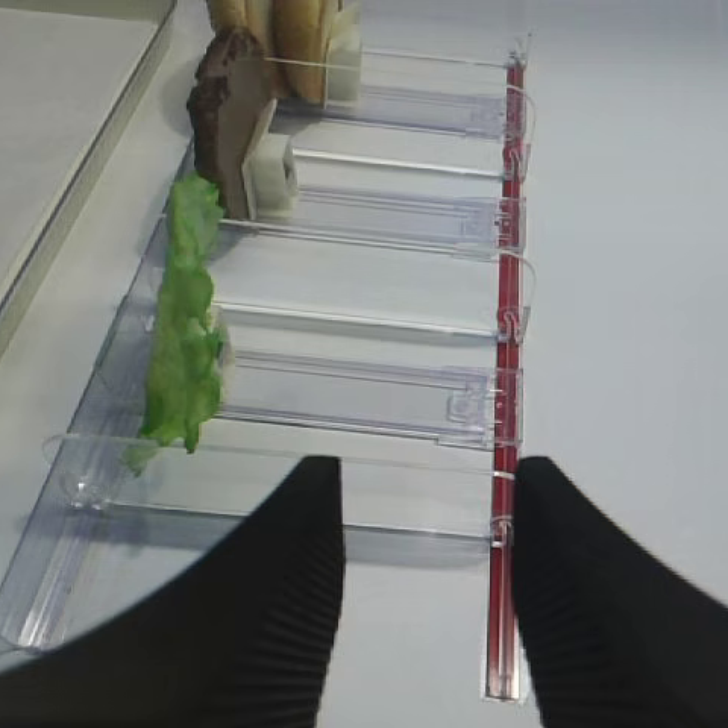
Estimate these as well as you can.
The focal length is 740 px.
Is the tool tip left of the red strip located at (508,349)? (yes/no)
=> Yes.
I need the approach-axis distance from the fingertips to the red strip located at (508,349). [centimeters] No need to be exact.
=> 23
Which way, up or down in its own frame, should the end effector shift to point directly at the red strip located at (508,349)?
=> down
